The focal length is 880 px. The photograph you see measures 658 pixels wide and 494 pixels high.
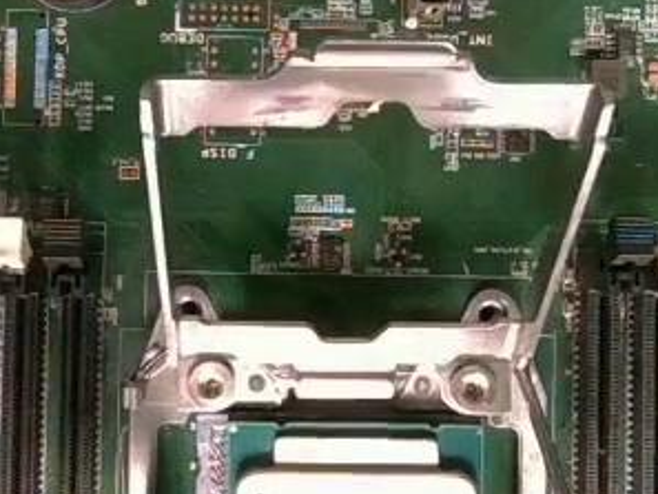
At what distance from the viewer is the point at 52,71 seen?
0.521 ft

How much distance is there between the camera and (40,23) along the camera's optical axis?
6.23 inches

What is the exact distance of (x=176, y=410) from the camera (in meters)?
0.16

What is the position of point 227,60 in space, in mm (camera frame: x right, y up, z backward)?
(-19, 35, -161)

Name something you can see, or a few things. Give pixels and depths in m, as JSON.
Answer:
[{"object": "cpu cover", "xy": [373, 91], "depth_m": 0.158}]

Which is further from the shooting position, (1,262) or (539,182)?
(539,182)

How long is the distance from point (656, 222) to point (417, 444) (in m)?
0.06

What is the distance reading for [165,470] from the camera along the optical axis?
0.16m

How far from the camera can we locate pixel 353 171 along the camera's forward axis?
16.3cm

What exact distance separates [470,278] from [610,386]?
3.2cm

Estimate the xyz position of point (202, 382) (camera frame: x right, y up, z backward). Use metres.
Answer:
(-0.022, -0.024, -0.156)

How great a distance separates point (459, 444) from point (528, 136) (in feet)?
0.19

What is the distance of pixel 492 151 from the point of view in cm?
16.5

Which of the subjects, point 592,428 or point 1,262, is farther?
point 592,428

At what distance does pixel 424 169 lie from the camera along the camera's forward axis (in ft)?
0.54

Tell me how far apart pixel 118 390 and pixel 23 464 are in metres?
0.02

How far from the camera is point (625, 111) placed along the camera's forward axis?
6.54 inches
